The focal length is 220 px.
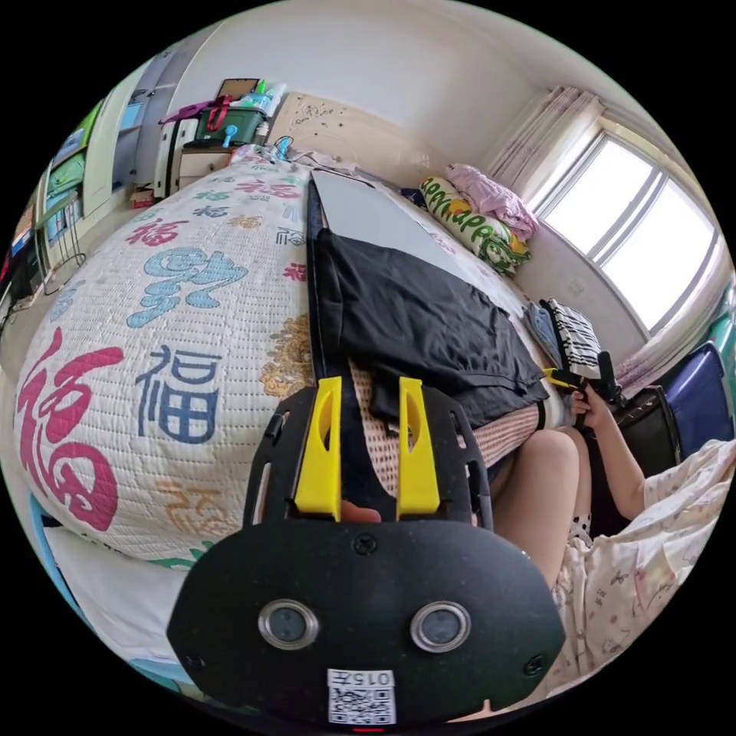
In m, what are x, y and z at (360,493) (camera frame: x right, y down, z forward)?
(-0.011, 0.134, 0.225)

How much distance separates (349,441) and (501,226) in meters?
2.112

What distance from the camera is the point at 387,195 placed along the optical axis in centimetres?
150.8

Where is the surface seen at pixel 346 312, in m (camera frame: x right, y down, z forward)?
(-0.035, -0.096, 0.317)

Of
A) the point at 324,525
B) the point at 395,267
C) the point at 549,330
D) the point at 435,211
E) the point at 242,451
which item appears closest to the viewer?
the point at 324,525

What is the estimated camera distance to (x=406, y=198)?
193.0 centimetres

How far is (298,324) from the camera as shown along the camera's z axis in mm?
314

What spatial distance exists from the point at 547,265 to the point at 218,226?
2.477m

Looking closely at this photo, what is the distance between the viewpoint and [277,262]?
0.373 metres

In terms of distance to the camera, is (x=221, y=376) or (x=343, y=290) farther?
(x=343, y=290)

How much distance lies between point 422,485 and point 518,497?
0.499m

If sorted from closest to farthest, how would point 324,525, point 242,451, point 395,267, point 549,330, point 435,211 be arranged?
point 324,525 → point 242,451 → point 395,267 → point 549,330 → point 435,211

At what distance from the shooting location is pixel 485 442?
351 millimetres

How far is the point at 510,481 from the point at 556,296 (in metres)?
2.019

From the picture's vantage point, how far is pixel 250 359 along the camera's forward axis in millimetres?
246

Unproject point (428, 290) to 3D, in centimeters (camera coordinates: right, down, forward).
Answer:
(15.0, -21.8, 51.2)

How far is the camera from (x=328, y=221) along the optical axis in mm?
544

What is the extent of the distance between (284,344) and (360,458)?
18.1 centimetres

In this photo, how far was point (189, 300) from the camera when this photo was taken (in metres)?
0.245

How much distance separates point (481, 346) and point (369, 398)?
0.346 m

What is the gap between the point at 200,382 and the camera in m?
0.198

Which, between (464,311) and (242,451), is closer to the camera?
(242,451)
